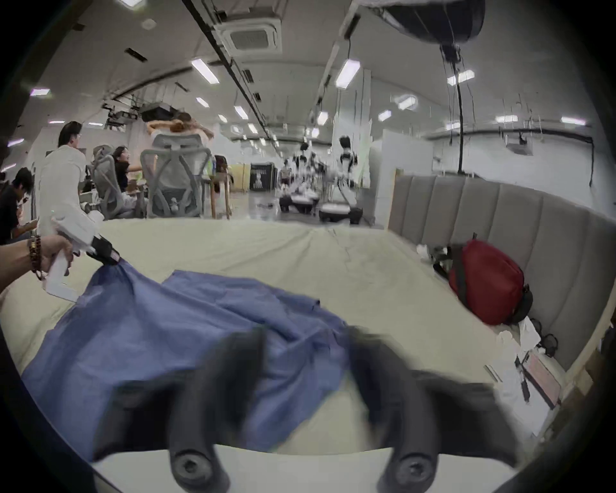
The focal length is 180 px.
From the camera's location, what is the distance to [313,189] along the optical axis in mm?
4001

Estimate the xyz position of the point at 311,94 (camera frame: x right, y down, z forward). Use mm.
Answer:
(139, -5925, 5533)

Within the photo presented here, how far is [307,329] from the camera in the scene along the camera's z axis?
0.847ft

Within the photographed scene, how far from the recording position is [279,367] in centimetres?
19.6

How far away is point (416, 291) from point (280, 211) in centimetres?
368.8

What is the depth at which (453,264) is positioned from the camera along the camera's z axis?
414 millimetres

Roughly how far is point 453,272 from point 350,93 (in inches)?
260.44

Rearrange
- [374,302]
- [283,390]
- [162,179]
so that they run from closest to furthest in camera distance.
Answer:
[283,390] → [374,302] → [162,179]

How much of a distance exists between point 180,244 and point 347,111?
20.816ft

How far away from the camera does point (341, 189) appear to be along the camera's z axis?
9.473 feet

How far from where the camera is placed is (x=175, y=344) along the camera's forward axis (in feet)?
0.470

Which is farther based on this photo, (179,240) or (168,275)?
(179,240)

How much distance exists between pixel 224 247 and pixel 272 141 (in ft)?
26.310

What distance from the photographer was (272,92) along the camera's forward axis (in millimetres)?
5532

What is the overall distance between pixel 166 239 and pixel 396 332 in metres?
0.782

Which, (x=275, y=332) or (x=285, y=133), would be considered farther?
(x=285, y=133)

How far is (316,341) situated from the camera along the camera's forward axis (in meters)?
0.237

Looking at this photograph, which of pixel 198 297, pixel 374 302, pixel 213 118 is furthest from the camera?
pixel 213 118

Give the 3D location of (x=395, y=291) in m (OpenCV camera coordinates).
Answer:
(0.213, 0.109, 0.407)

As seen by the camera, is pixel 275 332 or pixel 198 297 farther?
pixel 198 297

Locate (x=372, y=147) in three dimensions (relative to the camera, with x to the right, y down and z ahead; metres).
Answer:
(1.294, -2.005, 3.218)

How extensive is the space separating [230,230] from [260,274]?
0.407 meters

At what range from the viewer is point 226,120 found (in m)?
6.278
